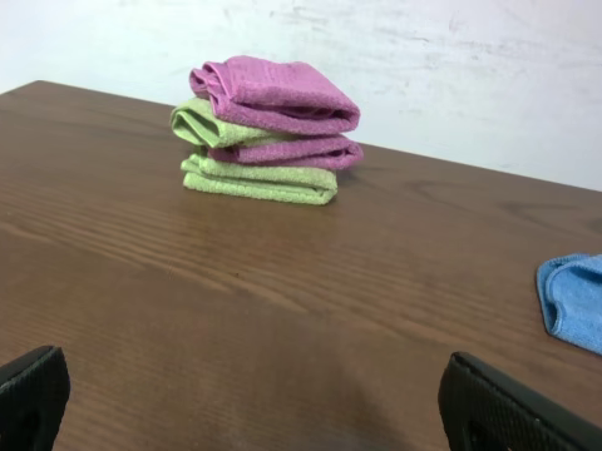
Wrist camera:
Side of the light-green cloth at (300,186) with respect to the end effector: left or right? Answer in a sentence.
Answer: For the light-green cloth at (300,186), it's right.
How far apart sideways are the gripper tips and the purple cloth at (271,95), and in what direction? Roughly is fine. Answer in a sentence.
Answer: It's 2 cm to the right.
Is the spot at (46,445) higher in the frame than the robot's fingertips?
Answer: No.
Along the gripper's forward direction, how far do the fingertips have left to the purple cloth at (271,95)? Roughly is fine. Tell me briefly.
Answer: Estimated 31 cm.
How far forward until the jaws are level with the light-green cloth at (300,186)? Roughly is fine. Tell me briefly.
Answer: About 33 cm along the axis.
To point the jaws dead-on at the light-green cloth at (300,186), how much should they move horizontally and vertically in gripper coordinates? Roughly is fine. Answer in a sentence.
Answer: It's 5 cm to the right and 8 cm down in the gripper's frame.
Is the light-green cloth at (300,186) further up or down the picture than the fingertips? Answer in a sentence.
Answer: The light-green cloth at (300,186) is further up in the picture.
